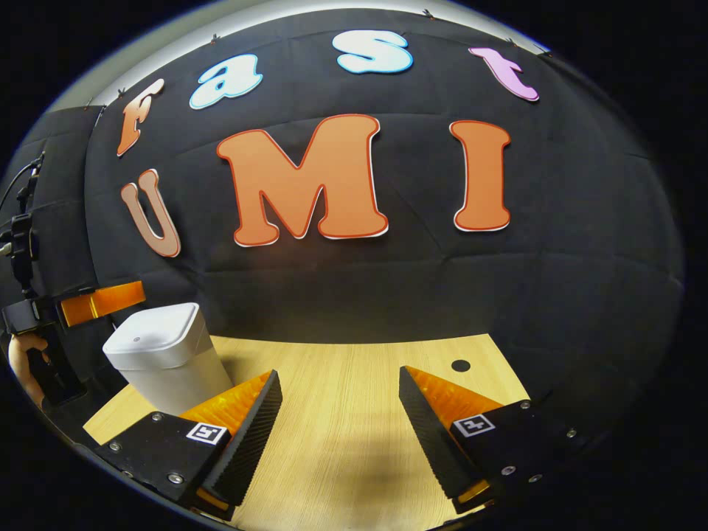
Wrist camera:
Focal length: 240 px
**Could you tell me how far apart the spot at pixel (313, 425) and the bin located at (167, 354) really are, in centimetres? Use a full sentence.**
From the spot at pixel (313, 425) to the bin located at (167, 354) it is 34.4 centimetres.

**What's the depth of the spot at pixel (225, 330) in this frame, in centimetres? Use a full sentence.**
The spot at pixel (225, 330) is at a depth of 69.2 centimetres.

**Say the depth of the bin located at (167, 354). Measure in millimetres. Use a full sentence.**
The bin located at (167, 354) lies at roughly 280 millimetres from the camera.

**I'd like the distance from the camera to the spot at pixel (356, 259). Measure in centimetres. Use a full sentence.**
Looking through the camera, the spot at pixel (356, 259) is about 54.8 centimetres away.

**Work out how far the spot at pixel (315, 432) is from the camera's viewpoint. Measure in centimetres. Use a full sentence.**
Measured from the camera, the spot at pixel (315, 432) is 38.7 centimetres away.

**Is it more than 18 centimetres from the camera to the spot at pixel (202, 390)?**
yes

